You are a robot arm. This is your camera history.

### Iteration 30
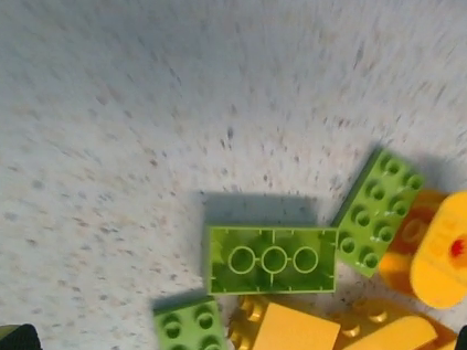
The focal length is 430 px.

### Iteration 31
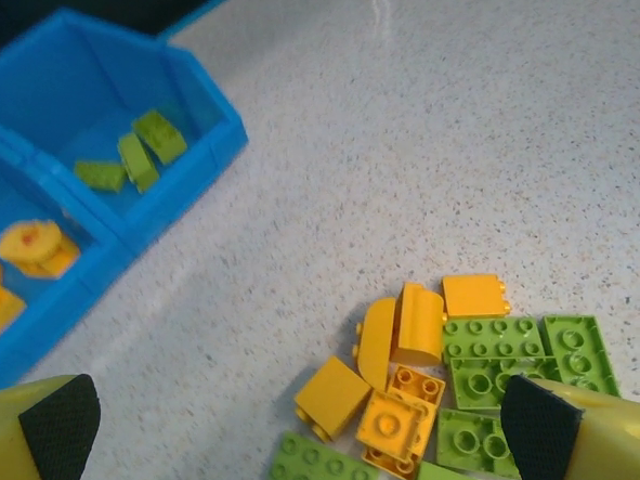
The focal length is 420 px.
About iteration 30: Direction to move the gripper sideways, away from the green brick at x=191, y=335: right.
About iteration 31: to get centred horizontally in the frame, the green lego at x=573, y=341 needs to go left.
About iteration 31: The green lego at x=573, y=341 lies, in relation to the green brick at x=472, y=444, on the right side of it in the image.
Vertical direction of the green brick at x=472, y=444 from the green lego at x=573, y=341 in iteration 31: down
